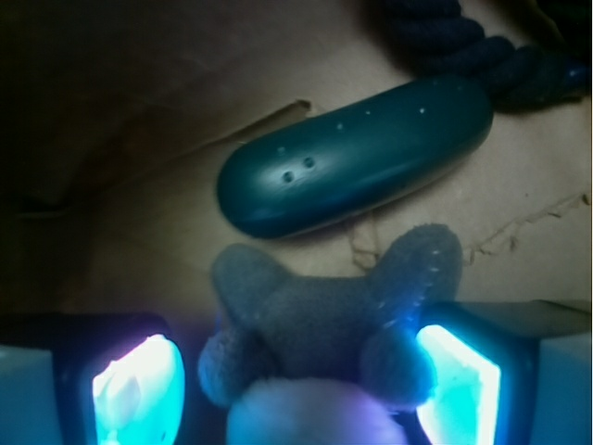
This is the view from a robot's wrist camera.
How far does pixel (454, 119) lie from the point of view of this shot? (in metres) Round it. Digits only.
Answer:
0.07
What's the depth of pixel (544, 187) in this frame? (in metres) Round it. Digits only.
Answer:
0.08
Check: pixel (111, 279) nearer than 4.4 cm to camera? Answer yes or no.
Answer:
No
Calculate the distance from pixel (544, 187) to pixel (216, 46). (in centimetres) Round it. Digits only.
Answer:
10
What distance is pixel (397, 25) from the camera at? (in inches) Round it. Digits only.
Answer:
3
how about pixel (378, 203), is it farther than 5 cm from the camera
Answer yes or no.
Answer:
Yes
